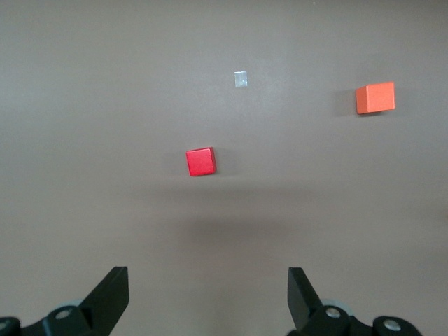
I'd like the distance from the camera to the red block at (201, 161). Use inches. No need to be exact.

Around 21 inches.

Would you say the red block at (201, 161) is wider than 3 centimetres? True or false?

True.

